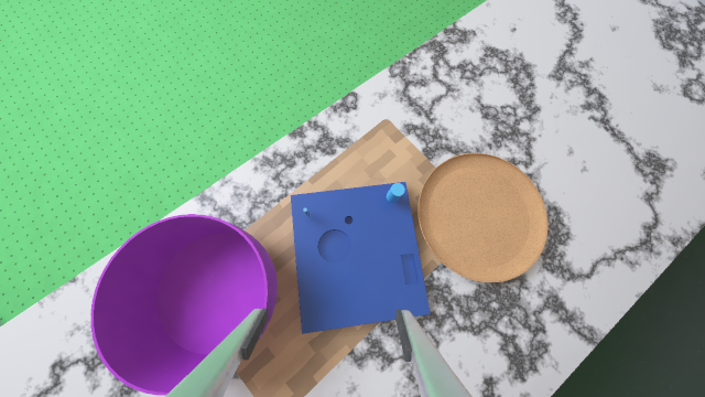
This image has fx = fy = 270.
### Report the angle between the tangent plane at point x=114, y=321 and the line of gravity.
2°

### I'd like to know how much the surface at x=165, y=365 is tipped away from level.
84°

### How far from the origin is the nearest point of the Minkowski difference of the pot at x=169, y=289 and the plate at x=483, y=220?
20.5 cm

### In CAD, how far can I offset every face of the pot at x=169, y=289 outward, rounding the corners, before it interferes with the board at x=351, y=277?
2.6 cm

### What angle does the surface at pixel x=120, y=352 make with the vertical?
1°

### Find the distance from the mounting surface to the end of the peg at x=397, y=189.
4.0 cm

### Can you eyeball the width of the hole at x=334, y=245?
4.5 cm

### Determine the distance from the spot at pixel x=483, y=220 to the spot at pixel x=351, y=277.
21.2 cm

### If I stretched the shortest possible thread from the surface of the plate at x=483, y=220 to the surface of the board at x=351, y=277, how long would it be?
0.8 cm

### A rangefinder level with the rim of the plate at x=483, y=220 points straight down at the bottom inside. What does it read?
1.2 cm

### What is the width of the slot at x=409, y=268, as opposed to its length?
1.8 cm

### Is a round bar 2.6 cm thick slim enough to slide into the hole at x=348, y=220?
no

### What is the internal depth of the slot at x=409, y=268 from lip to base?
0.5 cm

